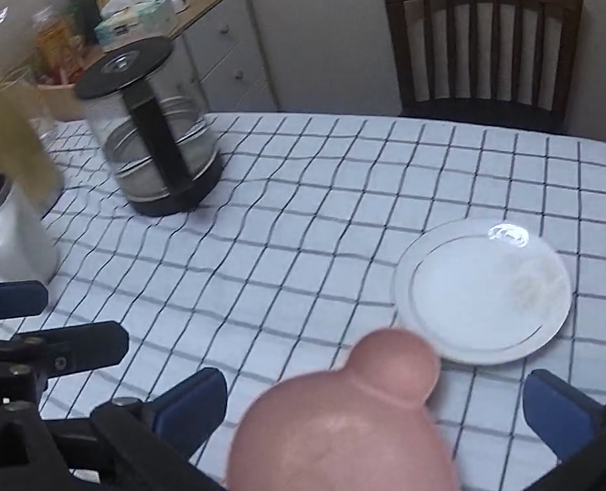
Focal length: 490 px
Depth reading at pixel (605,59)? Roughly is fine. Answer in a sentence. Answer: Relative to the camera, pixel (605,59) sits at a depth of 979 mm.
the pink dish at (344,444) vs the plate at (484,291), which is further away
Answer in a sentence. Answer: Of the pink dish at (344,444) and the plate at (484,291), the one with the larger depth is the plate.
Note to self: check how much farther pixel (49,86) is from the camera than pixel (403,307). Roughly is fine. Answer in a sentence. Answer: From the viewpoint, pixel (49,86) is farther than pixel (403,307) by approximately 426 mm.
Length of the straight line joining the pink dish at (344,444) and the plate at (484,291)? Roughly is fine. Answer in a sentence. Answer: As the crow flies, the pink dish at (344,444) to the plate at (484,291) is 181 mm.
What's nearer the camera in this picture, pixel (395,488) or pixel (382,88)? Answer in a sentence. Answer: Checking pixel (395,488) against pixel (382,88), the one with less depth is pixel (395,488).
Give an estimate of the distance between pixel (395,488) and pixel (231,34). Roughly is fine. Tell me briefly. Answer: Pixel (395,488) and pixel (231,34) are 1158 mm apart.
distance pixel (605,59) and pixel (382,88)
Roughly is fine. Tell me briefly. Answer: The distance of pixel (605,59) from pixel (382,88) is about 606 mm.
